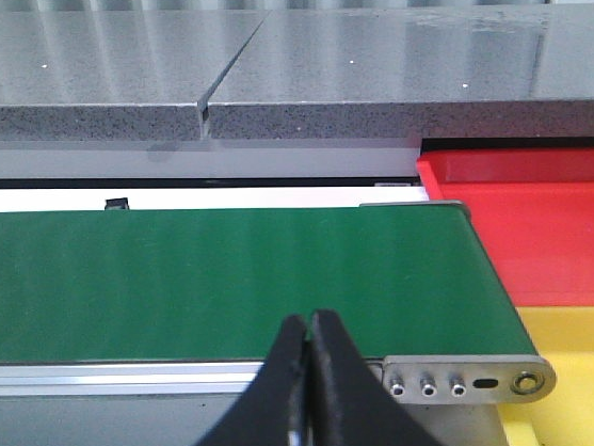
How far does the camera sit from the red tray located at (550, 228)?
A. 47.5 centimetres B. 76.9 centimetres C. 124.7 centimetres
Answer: A.
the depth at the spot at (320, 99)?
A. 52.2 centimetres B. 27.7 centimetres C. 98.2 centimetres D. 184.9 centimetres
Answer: A.
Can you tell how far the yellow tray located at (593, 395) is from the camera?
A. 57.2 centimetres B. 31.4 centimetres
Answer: B.
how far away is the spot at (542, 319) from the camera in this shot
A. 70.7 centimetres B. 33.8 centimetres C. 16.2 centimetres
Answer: B.
